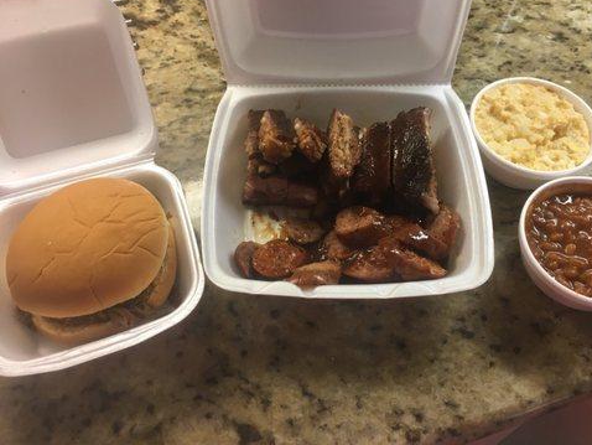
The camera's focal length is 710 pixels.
Figure out whether the hamburger bun at x=92, y=258 or the glazed meat piece at x=414, y=161 is nearer the camera. the hamburger bun
What's the camera depth reading for the white plastic bowl at x=523, y=172? 558 mm
Depth of the white container rim at x=566, y=97 minus depth of the styrofoam takeout container at x=545, y=275? 110 mm
Depth of the spot at pixel x=30, y=281 from the viewer? 456 mm
